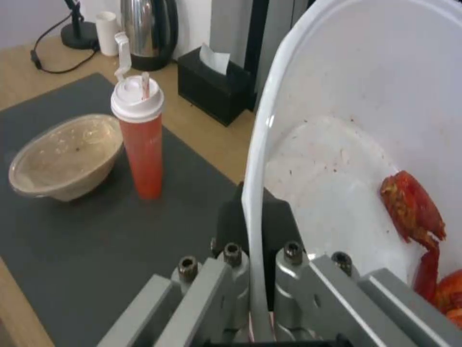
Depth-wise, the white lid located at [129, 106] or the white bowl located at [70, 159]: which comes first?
white lid

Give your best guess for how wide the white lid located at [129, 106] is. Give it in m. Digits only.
0.087

